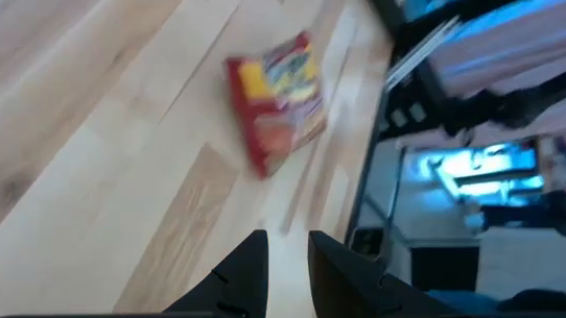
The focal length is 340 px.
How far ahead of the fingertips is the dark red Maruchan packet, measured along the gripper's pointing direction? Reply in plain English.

It's 23.9 centimetres.

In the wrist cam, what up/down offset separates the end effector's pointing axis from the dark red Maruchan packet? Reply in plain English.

Go 4.4 centimetres up.

